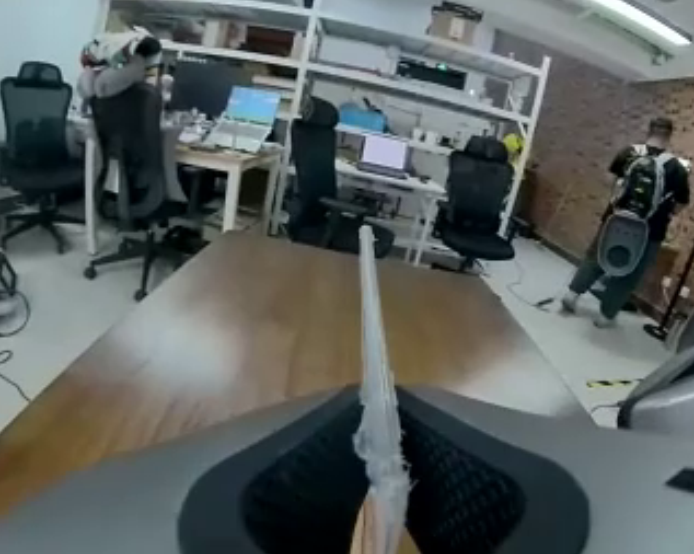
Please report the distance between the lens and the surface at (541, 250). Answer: Seen from the camera, the surface at (541, 250) lies at a depth of 13.6ft.
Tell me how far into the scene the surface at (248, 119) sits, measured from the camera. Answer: The scene depth at the surface at (248, 119) is 6.2ft.
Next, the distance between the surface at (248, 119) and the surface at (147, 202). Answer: The segment joining the surface at (248, 119) and the surface at (147, 202) has a length of 2.8ft.
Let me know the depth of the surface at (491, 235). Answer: The surface at (491, 235) sits 7.7ft from the camera.
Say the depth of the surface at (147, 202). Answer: Looking through the camera, the surface at (147, 202) is about 4.7ft away.
